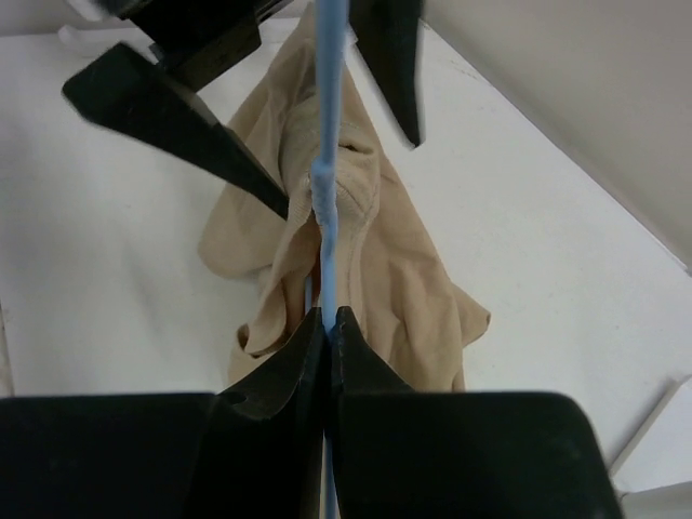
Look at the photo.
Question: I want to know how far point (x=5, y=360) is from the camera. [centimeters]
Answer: about 33 cm

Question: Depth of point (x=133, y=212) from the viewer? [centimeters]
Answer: about 43 cm

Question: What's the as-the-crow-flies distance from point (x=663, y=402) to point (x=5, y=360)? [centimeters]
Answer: about 58 cm

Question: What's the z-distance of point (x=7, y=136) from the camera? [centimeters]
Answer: about 45 cm

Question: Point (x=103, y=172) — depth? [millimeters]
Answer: about 448 mm

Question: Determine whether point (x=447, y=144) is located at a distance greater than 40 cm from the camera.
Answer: yep

